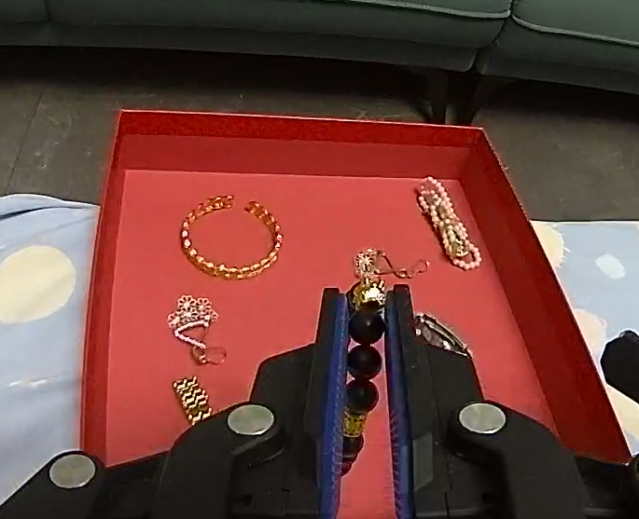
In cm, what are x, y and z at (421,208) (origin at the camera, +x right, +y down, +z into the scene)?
(6.7, -3.3, 37.8)

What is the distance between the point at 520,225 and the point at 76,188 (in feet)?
2.322

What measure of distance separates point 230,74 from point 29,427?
0.920 m

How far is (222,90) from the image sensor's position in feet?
3.338

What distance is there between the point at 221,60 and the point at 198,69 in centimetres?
5.8

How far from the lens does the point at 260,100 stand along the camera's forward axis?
101.9 cm

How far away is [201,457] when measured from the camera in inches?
2.96

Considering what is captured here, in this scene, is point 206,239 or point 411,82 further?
point 411,82

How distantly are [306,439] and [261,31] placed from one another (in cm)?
76.3

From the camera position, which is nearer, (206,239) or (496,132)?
(206,239)

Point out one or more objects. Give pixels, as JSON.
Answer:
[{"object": "dark bead bracelet", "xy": [365, 360]}, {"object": "pearl strand", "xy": [449, 223]}, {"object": "red tray", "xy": [105, 266]}, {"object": "gold bangle", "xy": [231, 237]}]

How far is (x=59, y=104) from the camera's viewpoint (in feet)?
3.042

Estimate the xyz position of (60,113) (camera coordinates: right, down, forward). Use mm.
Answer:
(-458, -238, 916)

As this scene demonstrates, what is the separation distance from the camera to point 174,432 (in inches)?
10.22

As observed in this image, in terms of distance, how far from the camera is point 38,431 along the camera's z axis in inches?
9.58

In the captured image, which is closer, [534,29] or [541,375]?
[541,375]

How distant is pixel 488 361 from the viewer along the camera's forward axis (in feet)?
1.027

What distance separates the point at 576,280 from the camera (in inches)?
14.15
